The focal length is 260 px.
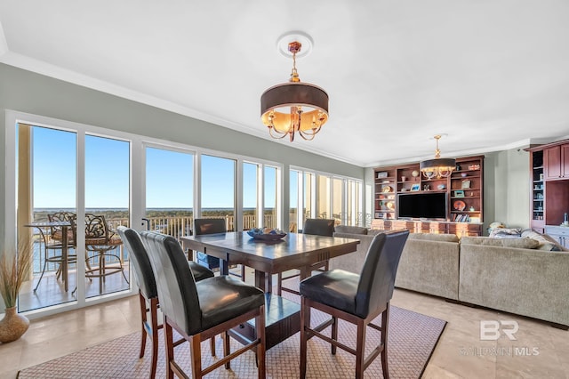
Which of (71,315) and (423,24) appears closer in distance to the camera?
(423,24)

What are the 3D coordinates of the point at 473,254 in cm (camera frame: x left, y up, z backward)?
(-215, -74, -291)

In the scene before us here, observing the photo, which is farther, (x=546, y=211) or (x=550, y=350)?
(x=546, y=211)

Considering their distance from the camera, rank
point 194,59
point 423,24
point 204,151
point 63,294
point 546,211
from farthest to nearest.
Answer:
point 546,211
point 204,151
point 63,294
point 194,59
point 423,24

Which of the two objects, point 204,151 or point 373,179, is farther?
point 373,179

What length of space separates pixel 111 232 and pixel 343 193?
5.84 meters

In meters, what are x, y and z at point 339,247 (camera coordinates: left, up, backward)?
(-0.44, -0.46, -2.04)

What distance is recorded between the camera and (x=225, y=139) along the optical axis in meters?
4.38

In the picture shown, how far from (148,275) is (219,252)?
1.66ft

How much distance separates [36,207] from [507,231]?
7.04 m

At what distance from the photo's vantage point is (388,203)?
8.21 metres

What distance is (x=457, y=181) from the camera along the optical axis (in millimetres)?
6926

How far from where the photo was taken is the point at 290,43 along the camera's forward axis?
211cm

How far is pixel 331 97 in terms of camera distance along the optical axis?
10.8 feet

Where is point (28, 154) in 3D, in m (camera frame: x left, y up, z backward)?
(2.73, 0.37, -2.73)

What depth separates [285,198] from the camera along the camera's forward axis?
18.1 feet

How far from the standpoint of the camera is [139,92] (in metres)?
3.21

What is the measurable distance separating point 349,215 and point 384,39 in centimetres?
616

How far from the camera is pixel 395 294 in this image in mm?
3393

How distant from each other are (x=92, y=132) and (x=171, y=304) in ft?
8.48

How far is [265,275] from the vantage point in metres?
2.38

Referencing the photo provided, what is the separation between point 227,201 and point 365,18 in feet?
11.2

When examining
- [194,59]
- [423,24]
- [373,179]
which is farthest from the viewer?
[373,179]
